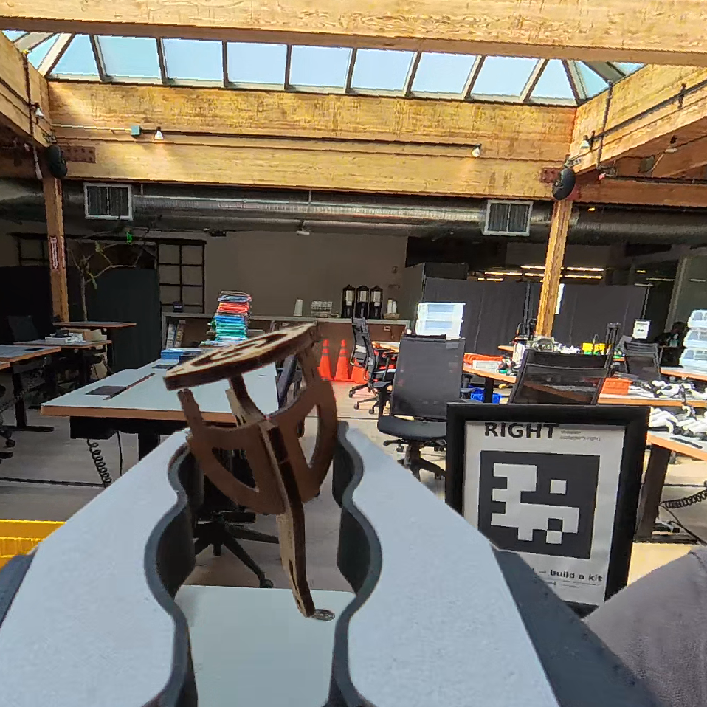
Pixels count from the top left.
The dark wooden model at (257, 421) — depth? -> About 120 mm
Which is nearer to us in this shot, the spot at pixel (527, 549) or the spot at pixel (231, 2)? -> The spot at pixel (527, 549)
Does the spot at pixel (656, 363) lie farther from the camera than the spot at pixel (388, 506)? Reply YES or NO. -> YES
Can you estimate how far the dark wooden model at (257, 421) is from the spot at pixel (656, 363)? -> About 5418 mm
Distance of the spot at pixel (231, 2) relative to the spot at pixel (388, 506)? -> About 4853 mm
